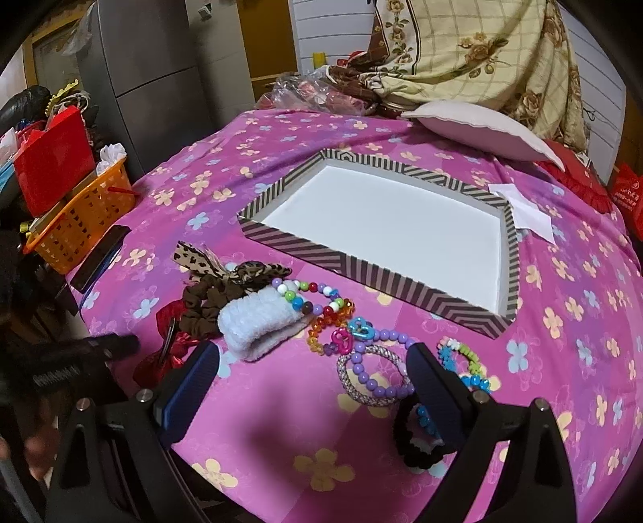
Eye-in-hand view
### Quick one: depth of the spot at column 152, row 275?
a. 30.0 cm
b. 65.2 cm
a

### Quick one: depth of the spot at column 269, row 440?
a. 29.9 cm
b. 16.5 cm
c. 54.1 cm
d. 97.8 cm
b

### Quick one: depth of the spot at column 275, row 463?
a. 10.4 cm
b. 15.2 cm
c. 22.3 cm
b

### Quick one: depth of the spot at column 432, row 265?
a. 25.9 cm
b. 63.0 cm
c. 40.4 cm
a

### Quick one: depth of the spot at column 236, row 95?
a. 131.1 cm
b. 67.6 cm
a

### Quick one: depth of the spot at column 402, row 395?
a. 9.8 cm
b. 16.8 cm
b

